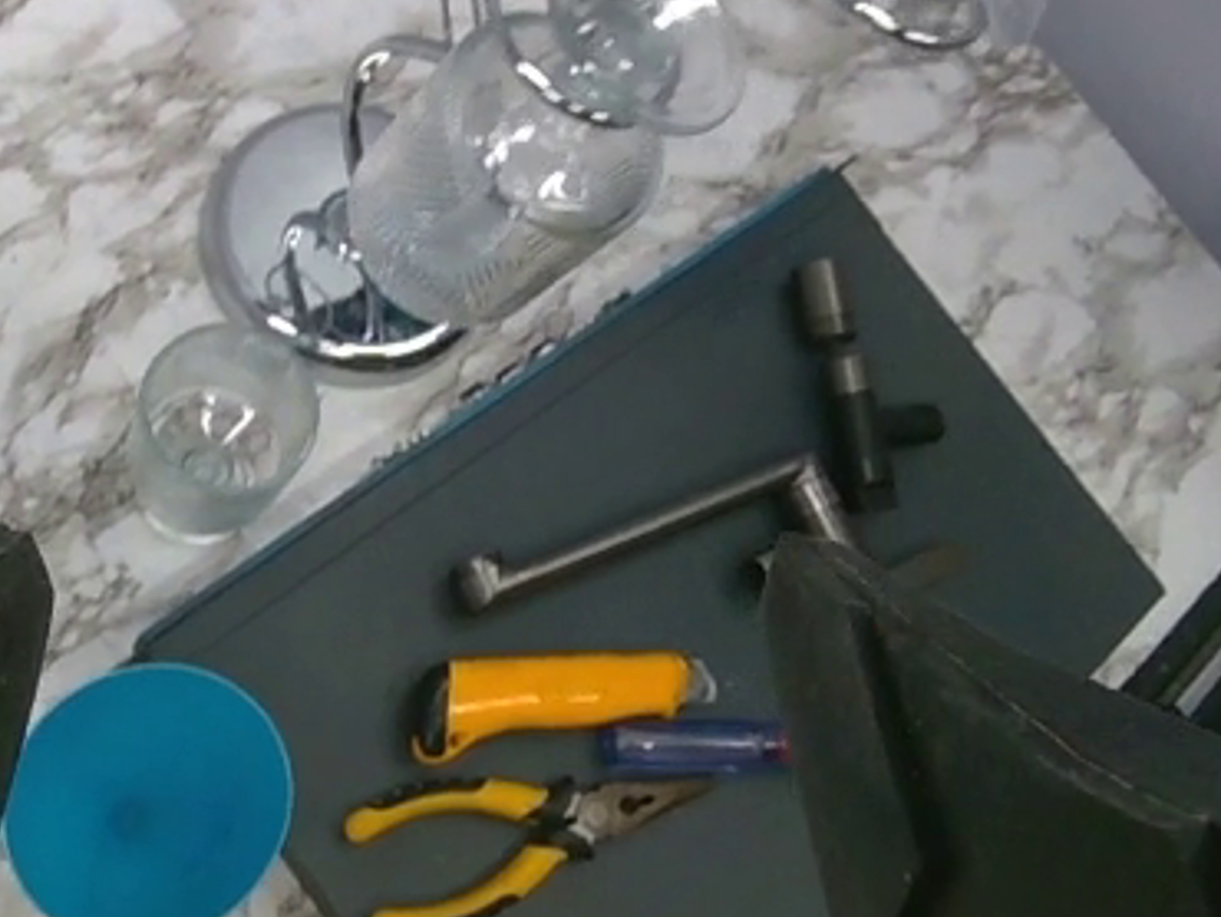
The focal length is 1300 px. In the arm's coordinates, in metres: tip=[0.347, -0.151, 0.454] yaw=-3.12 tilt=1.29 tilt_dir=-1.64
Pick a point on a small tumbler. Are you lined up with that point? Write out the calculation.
Small tumbler: at (226, 417)
Where the gripper would land if it went straight down: (160, 810)
Error right in the picture ≈ 0.015 m
Error up in the picture ≈ 0.151 m
Picture right, in the arm's axes = (cos(yaw), sin(yaw)) = (cos(-3.12), sin(-3.12)) = (-1.000, -0.022)
Picture up, in the arm's axes = (-sin(yaw), cos(yaw)) = (0.022, -1.000)
Move = error right * picture right + error up * picture up = 0.015 * (-1.000, -0.022) + 0.151 * (0.022, -1.000) = (-0.012, -0.151) m
Target = tip + move = (0.347, -0.151) + (-0.012, -0.151) = (0.335, -0.302) m
Length of the move = sqrt((-0.012)^2 + (-0.151)^2) = 0.151 m
Lined up (within 0.02 m)? 0.151 >= 0.02, so no
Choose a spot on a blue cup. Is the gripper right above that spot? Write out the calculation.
Blue cup: at (153, 796)
Where the gripper would land if it went straight down: (160, 810)
Error right in the picture ≈ -0.002 m
Error up in the picture ≈ 0.005 m
Picture right, in the arm's axes = (cos(yaw), sin(yaw)) = (cos(-3.12), sin(-3.12)) = (-1.000, -0.022)
Picture up, in the arm's axes = (-sin(yaw), cos(yaw)) = (0.022, -1.000)
Move = error right * picture right + error up * picture up = -0.002 * (-1.000, -0.022) + 0.005 * (0.022, -1.000) = (0.002, -0.005) m
Target = tip + move = (0.347, -0.151) + (0.002, -0.005) = (0.349, -0.156) m
Length of the move = sqrt(0.002^2 + (-0.005)^2) = 0.005 m
Lined up (within 0.02 m)? 0.005 < 0.02, so yes
